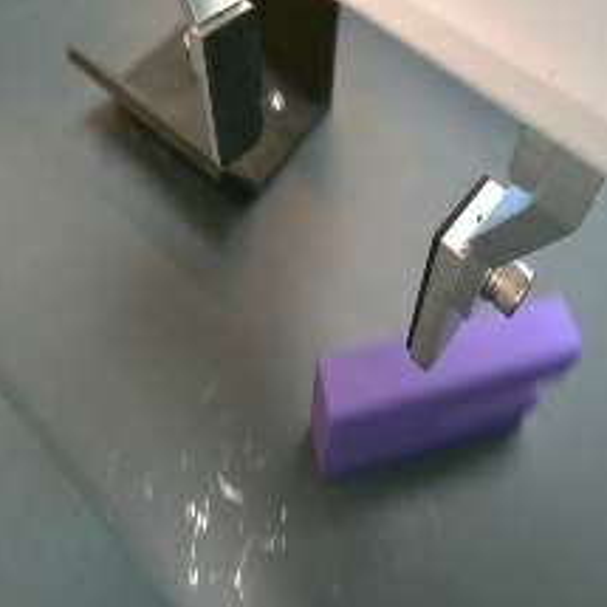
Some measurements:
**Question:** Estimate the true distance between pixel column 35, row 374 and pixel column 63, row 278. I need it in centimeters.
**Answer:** 4.3 centimeters

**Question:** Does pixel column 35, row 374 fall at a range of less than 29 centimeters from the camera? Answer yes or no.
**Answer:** yes

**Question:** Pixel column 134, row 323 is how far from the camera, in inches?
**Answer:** 8.8 inches

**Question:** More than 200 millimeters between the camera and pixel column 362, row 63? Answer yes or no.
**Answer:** yes

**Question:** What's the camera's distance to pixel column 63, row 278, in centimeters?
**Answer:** 23.3 centimeters

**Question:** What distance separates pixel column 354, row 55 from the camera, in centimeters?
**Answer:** 32.0 centimeters

